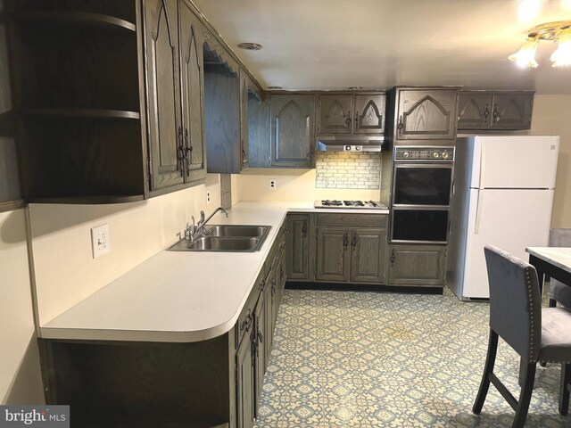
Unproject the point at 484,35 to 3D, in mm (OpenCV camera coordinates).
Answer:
(1096, -988, 2070)

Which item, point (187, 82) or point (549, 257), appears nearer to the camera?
point (187, 82)

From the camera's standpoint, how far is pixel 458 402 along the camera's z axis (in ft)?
7.43

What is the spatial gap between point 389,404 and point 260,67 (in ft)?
8.32

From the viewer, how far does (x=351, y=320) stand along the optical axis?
3379mm

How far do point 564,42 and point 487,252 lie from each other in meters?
1.15

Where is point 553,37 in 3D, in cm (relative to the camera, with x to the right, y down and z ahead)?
(145, -95, 203)

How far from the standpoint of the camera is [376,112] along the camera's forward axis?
402 centimetres

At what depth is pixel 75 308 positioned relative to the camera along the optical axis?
1.37 m

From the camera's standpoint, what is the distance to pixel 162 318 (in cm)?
130

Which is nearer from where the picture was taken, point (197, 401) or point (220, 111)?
point (197, 401)

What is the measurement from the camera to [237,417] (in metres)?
1.51

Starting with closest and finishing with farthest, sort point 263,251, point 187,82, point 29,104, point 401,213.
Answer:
point 29,104, point 187,82, point 263,251, point 401,213

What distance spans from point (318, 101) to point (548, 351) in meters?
3.04

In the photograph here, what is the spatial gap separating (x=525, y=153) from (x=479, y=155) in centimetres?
43

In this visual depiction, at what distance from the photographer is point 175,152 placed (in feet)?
5.30

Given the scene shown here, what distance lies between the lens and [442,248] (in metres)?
3.95

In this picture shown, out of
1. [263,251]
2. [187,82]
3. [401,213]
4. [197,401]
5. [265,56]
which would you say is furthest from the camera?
[401,213]

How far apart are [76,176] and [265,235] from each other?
148 centimetres

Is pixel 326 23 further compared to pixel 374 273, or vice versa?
pixel 374 273

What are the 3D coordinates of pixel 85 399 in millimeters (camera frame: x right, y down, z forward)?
(-739, 683, 1383)

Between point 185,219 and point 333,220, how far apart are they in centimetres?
185

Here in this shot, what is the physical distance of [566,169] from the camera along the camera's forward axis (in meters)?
4.25
